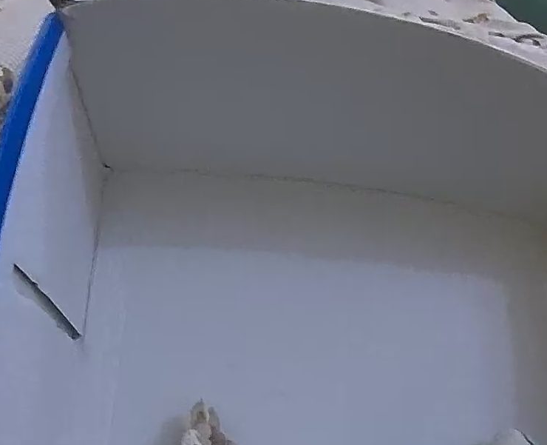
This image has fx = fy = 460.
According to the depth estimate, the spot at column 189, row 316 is 22.9 cm from the camera.
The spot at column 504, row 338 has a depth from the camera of 24.9 cm.
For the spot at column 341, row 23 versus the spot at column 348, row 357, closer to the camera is the spot at column 341, row 23.
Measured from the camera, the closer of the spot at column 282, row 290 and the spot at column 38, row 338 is the spot at column 38, row 338.
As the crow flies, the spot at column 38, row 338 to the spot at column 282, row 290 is 13.0 cm.
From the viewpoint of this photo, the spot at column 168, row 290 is 23.4 cm away.
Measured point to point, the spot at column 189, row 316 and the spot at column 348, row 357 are 8.6 cm apart.
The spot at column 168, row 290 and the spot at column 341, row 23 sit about 15.9 cm from each other.
